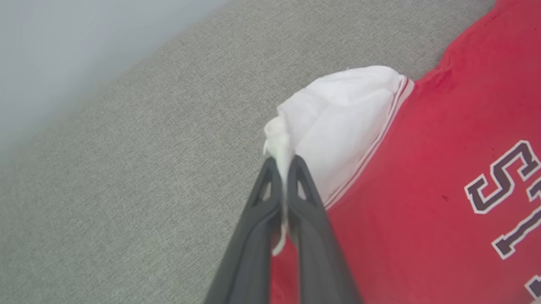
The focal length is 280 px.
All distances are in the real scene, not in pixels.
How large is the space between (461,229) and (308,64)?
0.186 metres

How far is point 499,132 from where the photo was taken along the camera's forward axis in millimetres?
197

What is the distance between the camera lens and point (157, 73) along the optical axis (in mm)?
313

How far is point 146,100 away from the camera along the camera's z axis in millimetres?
295

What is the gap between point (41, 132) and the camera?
320mm

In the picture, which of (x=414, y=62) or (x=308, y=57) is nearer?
(x=414, y=62)

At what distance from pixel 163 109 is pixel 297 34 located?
154 mm

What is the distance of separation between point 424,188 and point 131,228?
0.231m

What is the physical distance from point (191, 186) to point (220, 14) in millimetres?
216

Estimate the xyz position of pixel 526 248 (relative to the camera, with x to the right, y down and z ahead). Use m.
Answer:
(0.175, 0.067, 0.171)

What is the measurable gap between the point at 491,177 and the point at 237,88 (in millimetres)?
224

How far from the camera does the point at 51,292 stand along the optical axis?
0.231 m

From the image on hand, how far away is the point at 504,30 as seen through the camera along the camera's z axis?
0.733 ft

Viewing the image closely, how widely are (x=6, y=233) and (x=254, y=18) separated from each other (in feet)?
1.060

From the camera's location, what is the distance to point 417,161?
20.2 centimetres

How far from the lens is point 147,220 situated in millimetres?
234

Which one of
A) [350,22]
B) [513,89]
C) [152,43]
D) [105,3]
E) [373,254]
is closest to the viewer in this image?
[373,254]

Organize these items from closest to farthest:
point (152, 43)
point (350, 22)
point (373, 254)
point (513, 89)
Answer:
point (373, 254) → point (513, 89) → point (350, 22) → point (152, 43)

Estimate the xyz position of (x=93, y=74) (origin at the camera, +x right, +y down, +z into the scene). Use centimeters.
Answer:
(-27.9, -12.3, 45.5)

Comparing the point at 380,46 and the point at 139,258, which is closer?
the point at 139,258

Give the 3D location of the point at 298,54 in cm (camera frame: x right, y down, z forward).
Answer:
(2.7, -9.7, 26.9)

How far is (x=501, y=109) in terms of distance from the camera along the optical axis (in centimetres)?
20.3

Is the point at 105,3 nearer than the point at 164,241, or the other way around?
the point at 164,241
